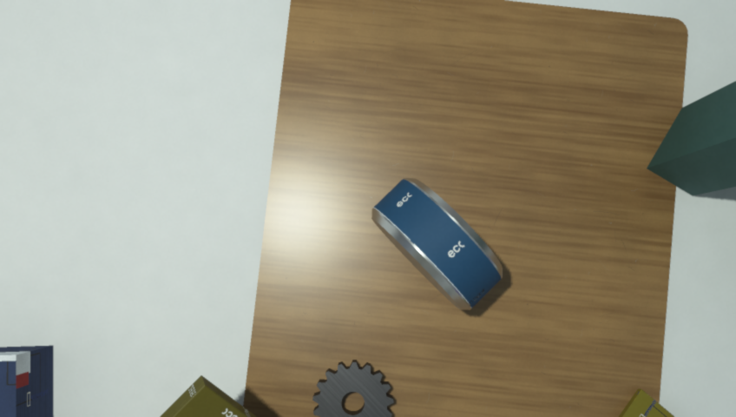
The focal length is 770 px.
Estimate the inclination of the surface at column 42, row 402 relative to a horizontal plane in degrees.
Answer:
90
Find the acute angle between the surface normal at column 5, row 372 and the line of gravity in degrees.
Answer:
0
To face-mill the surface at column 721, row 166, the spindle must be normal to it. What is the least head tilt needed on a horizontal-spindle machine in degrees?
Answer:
0
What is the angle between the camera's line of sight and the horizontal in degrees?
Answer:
86
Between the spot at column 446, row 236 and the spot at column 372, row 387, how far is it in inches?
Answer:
4.9
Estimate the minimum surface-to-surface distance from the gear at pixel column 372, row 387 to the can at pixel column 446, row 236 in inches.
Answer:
2.5
